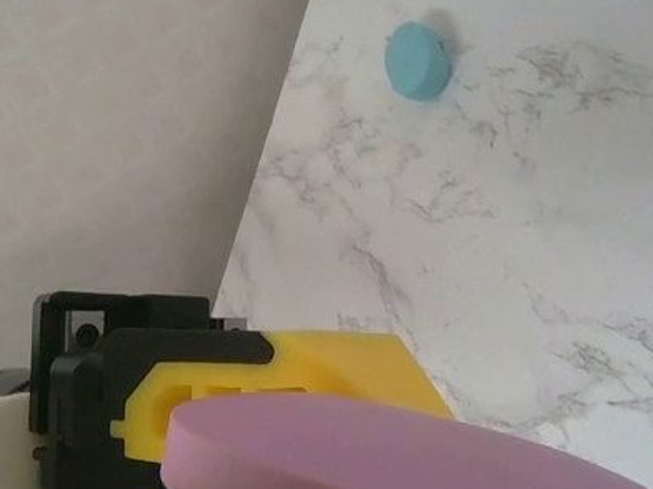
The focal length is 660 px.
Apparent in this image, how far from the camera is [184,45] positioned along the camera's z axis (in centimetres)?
67.1

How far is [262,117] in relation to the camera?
29.45 inches

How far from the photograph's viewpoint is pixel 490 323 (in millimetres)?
425

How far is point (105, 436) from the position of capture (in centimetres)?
12.9

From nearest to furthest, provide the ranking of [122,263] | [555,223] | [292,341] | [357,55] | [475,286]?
[292,341] → [555,223] → [475,286] → [357,55] → [122,263]

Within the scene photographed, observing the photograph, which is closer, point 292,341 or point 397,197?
point 292,341

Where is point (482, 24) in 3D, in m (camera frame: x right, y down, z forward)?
(0.106, -0.152, 0.477)

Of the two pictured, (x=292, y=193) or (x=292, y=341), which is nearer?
(x=292, y=341)

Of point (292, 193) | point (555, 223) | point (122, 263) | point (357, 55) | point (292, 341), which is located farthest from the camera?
point (122, 263)

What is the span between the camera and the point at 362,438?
0.074 metres

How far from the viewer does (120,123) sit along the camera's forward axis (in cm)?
65.5

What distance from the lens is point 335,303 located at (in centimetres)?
54.7

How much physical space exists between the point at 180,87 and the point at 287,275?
0.236 meters

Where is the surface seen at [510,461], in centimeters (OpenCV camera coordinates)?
(2.0, 2.4, 7.3)

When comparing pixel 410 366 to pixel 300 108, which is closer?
pixel 410 366

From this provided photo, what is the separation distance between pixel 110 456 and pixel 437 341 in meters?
0.345

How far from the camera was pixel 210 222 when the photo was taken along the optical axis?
749 mm

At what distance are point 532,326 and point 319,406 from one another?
0.340 metres

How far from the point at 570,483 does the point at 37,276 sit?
2.172 feet

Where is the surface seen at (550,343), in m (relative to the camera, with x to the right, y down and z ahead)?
(0.127, 0.057, 0.391)

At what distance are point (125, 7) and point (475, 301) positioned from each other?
1.430 feet

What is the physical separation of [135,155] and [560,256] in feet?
1.459

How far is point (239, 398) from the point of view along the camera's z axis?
9.0 centimetres
